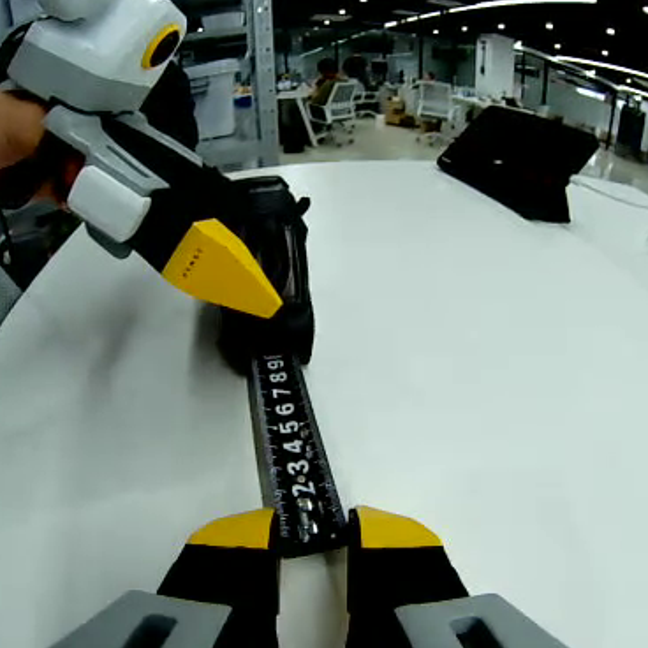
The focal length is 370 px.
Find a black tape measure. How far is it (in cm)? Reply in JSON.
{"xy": [298, 485], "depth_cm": 12.3}
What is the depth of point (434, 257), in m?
0.291
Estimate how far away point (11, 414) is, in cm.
16.6
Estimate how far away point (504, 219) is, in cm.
36.4
